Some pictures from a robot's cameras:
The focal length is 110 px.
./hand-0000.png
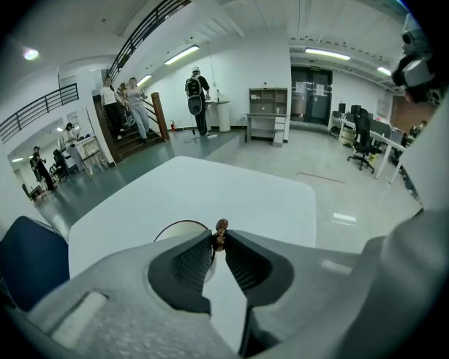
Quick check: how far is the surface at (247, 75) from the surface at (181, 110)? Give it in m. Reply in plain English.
Looks like 2.54 m.
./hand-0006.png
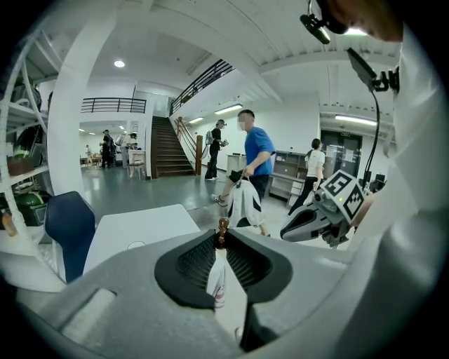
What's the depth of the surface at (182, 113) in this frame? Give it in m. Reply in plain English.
Depth: 4.24 m.
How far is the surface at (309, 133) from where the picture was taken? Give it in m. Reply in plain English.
It's roughly 2.12 m from the lens.
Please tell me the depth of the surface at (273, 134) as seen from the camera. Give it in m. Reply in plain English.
Looks like 2.81 m.
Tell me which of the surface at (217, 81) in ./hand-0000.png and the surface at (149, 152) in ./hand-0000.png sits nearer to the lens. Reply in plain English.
I'd say the surface at (149, 152) in ./hand-0000.png.
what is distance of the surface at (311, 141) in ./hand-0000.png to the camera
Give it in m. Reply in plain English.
About 2.70 m from the camera.
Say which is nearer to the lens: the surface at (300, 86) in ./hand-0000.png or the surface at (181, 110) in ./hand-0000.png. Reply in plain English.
The surface at (300, 86) in ./hand-0000.png, I think.
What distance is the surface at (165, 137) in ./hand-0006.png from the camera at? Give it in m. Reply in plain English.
Its depth is about 4.01 m.
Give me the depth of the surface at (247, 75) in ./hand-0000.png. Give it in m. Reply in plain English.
About 2.11 m.
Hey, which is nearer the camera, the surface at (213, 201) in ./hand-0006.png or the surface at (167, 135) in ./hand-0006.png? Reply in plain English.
It looks like the surface at (213, 201) in ./hand-0006.png is nearer.
